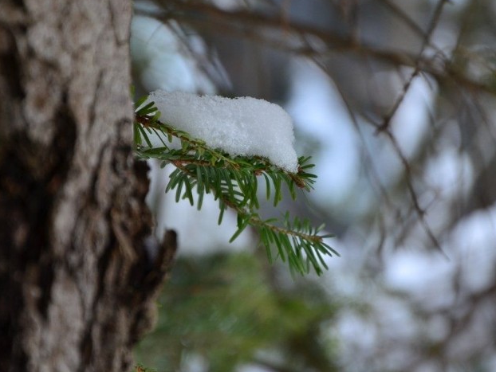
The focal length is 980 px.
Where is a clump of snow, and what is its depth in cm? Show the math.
Location: (232, 125)
Edges: (149, 98), (293, 142)
Apparent span = sqrt((293 - 149)**2 + (142 - 98)**2) = 151 px
True span ~ 7.3 cm
Depth = focal length * true span / apparent span = 980 * 7.3 / 151 = 47.4 cm
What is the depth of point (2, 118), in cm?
38.1
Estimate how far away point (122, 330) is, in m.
0.415
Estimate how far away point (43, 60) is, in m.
0.390
